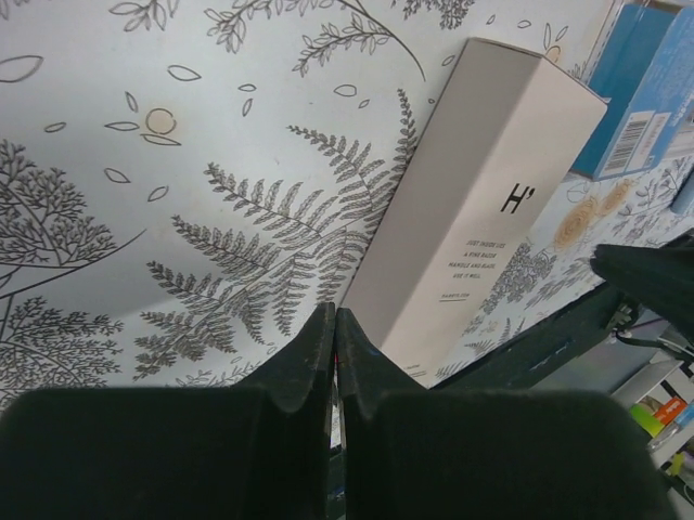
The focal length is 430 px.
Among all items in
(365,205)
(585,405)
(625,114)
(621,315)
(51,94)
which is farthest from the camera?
(621,315)

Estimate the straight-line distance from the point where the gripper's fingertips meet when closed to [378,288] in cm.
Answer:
3.9

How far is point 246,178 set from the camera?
138mm

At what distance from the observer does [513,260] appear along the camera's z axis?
27.4 centimetres

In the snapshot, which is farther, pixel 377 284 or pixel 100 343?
pixel 377 284

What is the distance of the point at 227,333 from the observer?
17.3cm

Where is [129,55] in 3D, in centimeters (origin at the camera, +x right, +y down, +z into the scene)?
(-5.0, -5.0, 10.1)

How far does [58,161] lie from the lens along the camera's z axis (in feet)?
0.349

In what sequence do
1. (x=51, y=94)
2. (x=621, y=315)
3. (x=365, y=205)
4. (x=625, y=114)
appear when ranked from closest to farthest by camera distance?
(x=51, y=94) < (x=365, y=205) < (x=625, y=114) < (x=621, y=315)

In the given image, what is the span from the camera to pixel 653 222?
38.1 cm

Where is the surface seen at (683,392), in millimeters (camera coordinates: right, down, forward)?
(710, 265, 864)

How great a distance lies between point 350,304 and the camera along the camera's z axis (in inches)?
7.82

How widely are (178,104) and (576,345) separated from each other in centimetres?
50.2

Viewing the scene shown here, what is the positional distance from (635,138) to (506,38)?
0.108 m

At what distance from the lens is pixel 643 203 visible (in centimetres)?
34.0

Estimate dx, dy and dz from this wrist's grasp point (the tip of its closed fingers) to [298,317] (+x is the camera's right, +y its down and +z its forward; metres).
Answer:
(-0.017, 0.006, 0.043)

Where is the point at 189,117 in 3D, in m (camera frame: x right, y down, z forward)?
(-0.041, -0.041, 0.117)

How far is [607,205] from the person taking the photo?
303 mm

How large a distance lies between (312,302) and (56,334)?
0.319 ft

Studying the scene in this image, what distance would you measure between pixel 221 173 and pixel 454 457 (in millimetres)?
119

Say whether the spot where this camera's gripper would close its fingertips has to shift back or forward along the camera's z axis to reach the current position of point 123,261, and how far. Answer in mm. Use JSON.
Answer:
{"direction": "back", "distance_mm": 18}

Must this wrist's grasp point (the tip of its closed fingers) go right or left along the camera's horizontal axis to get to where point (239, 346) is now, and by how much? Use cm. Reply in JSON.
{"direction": "left", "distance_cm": 4.1}

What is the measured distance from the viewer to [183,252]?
0.463ft

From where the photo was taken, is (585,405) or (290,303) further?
(290,303)

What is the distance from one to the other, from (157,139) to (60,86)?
25 mm

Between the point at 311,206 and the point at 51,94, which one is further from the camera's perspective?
the point at 311,206

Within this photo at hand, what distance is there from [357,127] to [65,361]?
12.7cm
